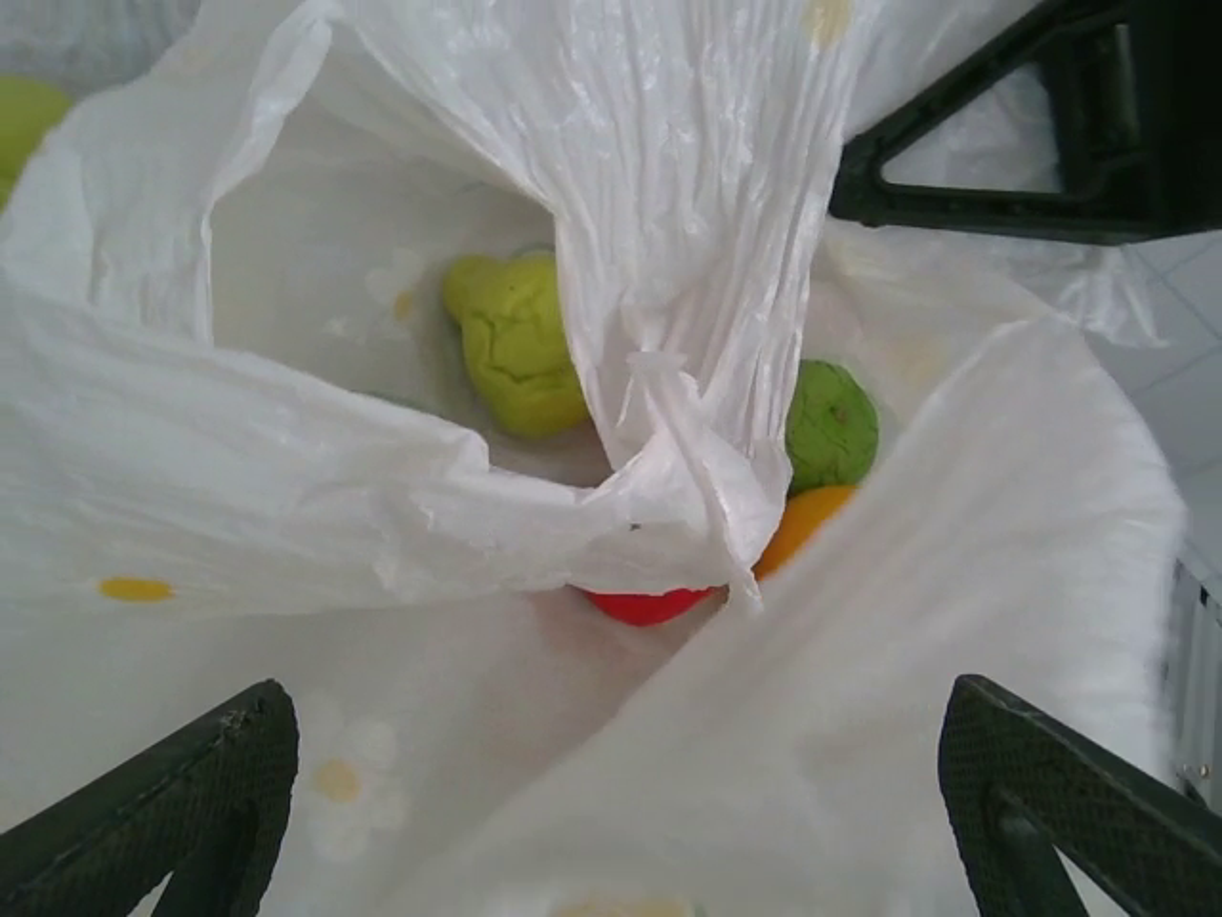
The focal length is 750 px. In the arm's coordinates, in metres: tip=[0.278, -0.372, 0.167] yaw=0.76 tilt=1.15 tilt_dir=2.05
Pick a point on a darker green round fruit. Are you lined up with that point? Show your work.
Darker green round fruit: pixel (833, 425)
Where the gripper would land if lowered vertically: (330, 851)
Gap right in the picture ≈ 0.165 m
Gap up in the picture ≈ 0.166 m
Picture right, in the arm's axes = (cos(yaw), sin(yaw)) = (cos(0.76), sin(0.76)) = (0.725, 0.689)
Picture up, in the arm's axes = (-sin(yaw), cos(yaw)) = (-0.689, 0.725)
Move = gap right × picture right + gap up × picture up = 0.165 × (0.725, 0.689) + 0.166 × (-0.689, 0.725) = (0.005, 0.234) m
New position = tip + move = (0.278, -0.372) + (0.005, 0.234) = (0.283, -0.138) m
Length of the move = √(0.005² + 0.234²) = 0.234 m
Lined up (within 0.02 m)? 0.234 ≥ 0.02, so no
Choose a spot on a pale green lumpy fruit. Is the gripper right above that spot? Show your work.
Pale green lumpy fruit: pixel (514, 344)
Where the gripper would land if lowered vertically: (330, 851)
Gap right in the picture ≈ 0.023 m
Gap up in the picture ≈ 0.163 m
Picture right, in the arm's axes = (cos(yaw), sin(yaw)) = (cos(0.76), sin(0.76)) = (0.725, 0.689)
Picture up, in the arm's axes = (-sin(yaw), cos(yaw)) = (-0.689, 0.725)
Move = gap right × picture right + gap up × picture up = 0.023 × (0.725, 0.689) + 0.163 × (-0.689, 0.725) = (-0.096, 0.134) m
New position = tip + move = (0.278, -0.372) + (-0.096, 0.134) = (0.182, -0.238) m
Length of the move = √((-0.096)² + 0.134²) = 0.165 m
Lined up (within 0.02 m)? 0.165 ≥ 0.02, so no
